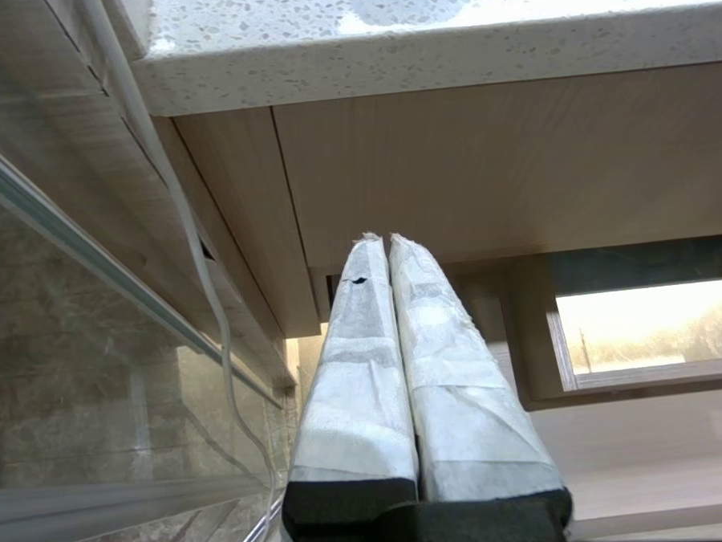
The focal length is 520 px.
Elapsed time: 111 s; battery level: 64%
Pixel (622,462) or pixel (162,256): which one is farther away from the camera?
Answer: pixel (622,462)
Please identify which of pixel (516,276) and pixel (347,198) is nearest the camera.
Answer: pixel (347,198)
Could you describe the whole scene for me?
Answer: A gripper with two fingers wrapped in whitish tape points toward light wooden cabinetry beneath a speckled pale countertop. A pale cable hangs down on the left beside a glassy, reflective surface. On the right there is a bright rectangular area in a frame.
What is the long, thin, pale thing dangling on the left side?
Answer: A cable or cord
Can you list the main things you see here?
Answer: Gripper fingers, speckled countertop, wooden panels, a cable, glass
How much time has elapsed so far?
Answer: The elapsed time is 111 s.
